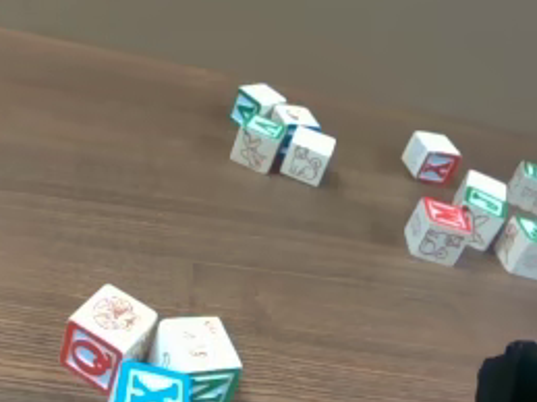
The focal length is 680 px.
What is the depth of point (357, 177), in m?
0.528
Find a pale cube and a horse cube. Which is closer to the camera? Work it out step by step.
Pale cube: pixel (436, 231), depth ≈ 44.0 cm
Horse cube: pixel (110, 326), depth ≈ 29.3 cm
Depths: 29.3 < 44.0
Closer to the camera: horse cube
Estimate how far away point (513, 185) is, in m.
0.550
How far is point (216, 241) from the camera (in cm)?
41.5
